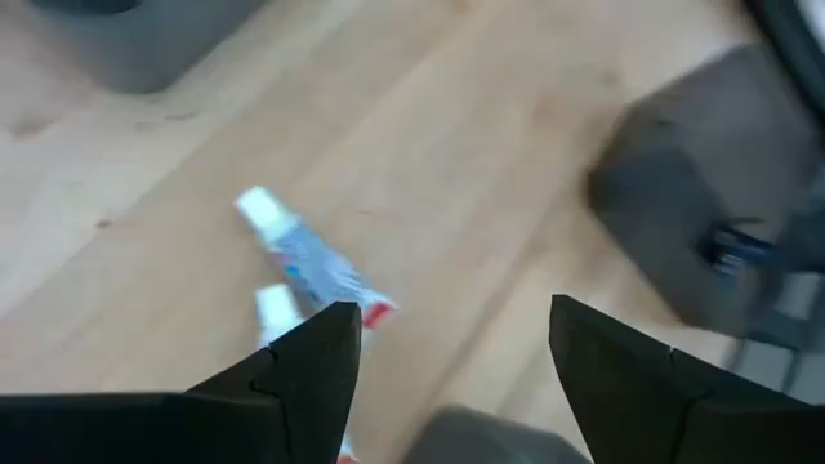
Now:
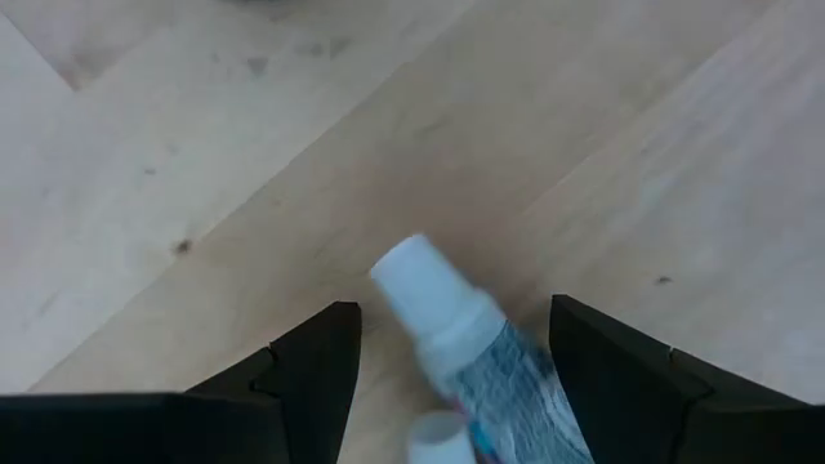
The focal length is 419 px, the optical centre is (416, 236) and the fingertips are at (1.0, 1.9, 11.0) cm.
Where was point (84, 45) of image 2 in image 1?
[26, 117]
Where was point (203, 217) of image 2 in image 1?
[115, 204]
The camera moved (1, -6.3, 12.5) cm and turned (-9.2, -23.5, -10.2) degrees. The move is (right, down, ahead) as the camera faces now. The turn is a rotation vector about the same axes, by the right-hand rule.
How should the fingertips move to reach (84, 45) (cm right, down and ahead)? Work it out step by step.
Match in image 1: (26, 117)
Lens distortion: small
Corrected for the turn = (26, 117) rotated by (9.2, 23.5, 10.2) degrees = (280, 33)
Parallax in x = 280 − 84 = 196 px
Pixels from centre = 280 − 416 = -136 px
Depth = (focal length × move right − pixels from centre × move ahead) ÷ parallax = (419 × 1 − (-136) × 12.5) ÷ 196 = (419 − (-1700)) ÷ 196 = 2119 ÷ 196 = 10.8 cm
Right of the camera ≈ -8.7 cm
Down from the camera ≈ -5.0 cm
Offset = (right, down, depth) − fingertips = (-8.7, -5.0, 10.8) − (1.0, 1.9, 11.0) = (-9.7, -6.9, -0.2) cm
Between the fingers? no
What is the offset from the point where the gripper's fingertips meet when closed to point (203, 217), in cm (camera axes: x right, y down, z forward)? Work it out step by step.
Match in image 1: (115, 204)
Lens distortion: small
Corrected for the turn = (115, 204) rotated by (9.2, 23.5, 10.2) degrees = (334, 114)
Parallax in x = 334 − 203 = 131 px
Pixels from centre = 334 − 416 = -82 px
Depth = (focal length × move right − pixels from centre × move ahead) ÷ parallax = (419 × 1 − (-82) × 12.5) ÷ 131 = (419 − (-1025)) ÷ 131 = 1444 ÷ 131 = 11.0 cm
Right of the camera = (x − centre x) × depth ÷ focal length = (203 − 416) × 11.0 ÷ 419 = -5.6 cm
Down from the camera = (y − centre y) × depth ÷ focal length = (217 − 236) × 11.0 ÷ 419 = -0.5 cm
Offset = (right, down, depth) − fingertips = (-5.6, -0.5, 11.0) − (1.0, 1.9, 11.0) = (-6.6, -2.4, 0.0) cm
Between the fingers? no
